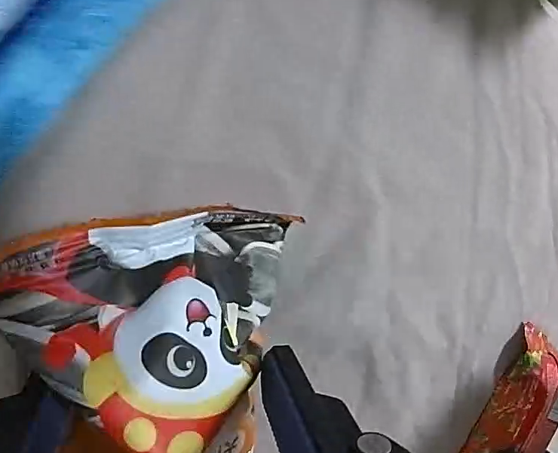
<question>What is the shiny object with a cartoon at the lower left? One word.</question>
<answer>Packet</answer>
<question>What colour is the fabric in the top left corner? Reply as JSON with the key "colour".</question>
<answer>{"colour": "blue"}</answer>
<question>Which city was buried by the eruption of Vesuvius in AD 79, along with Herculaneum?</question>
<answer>Pompeii was buried along with Herculaneum.</answer>
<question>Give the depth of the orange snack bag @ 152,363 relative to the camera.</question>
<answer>83 mm</answer>
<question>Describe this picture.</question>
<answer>A dark gripper is at a shiny packet with a cartoon panda on it, above a greyish cloth surface with a red packet at the right and blue fabric at the top left.</answer>
